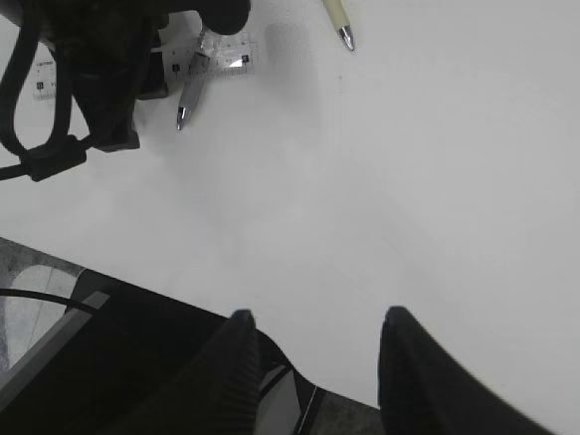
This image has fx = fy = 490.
Distance the end effector must still advance to draw level with the pen seen at (345, 37)?
27 centimeters
Say whether I should move up or down, in my camera's view, to point at the pen seen at (345, 37).
up
How far must the arm move sideways so the gripper is aligned with the pen seen at (345, 37)?
right: 3 centimeters
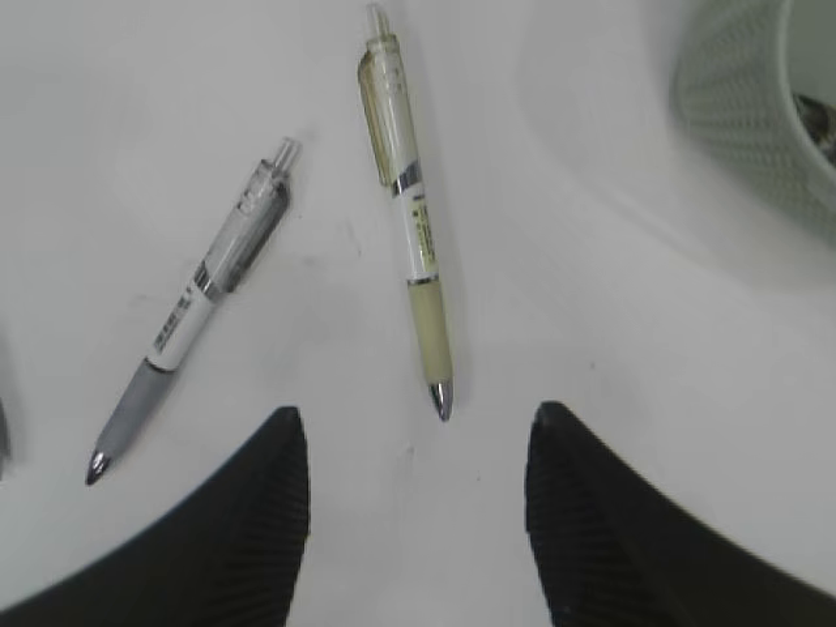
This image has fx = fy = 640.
Distance the end effector must still advance to draw level with the pen seen at (259, 209)?
12 centimeters
How far must the arm move sideways so the gripper is aligned with the pen seen at (259, 209)?
left: 5 centimeters
